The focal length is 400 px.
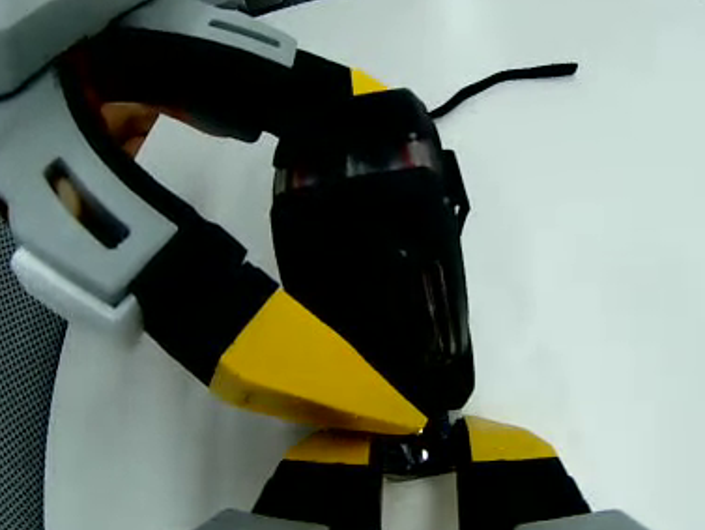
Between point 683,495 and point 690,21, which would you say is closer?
point 683,495

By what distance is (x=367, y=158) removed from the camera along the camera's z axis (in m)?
0.086

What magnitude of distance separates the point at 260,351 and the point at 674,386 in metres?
0.139

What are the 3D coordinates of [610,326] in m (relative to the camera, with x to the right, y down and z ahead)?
(0.095, 0.025, 0.125)

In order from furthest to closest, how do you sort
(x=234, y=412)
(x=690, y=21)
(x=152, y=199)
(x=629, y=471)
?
(x=690, y=21), (x=234, y=412), (x=629, y=471), (x=152, y=199)

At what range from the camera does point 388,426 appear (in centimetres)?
8.4

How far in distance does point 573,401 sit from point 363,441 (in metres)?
0.075

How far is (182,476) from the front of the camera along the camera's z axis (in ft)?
0.445

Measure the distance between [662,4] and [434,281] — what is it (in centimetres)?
46.2

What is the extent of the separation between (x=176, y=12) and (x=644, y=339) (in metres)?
0.204

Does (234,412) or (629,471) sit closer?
(629,471)

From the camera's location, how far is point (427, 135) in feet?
0.285

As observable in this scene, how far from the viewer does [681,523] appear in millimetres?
77

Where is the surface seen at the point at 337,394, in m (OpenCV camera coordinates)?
(-0.004, 0.026, 0.077)

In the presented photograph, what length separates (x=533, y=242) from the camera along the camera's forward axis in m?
0.153

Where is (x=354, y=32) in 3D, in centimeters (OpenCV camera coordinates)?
(-0.6, -20.2, 30.5)

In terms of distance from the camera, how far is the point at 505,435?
0.089m

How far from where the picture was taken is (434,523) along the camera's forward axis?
0.107 m

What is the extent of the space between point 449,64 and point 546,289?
18.2cm

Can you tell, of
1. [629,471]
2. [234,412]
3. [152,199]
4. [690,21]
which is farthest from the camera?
[690,21]

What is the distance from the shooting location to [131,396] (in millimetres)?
162

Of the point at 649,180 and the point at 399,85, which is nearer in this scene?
the point at 649,180

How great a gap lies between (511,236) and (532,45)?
7.23 inches
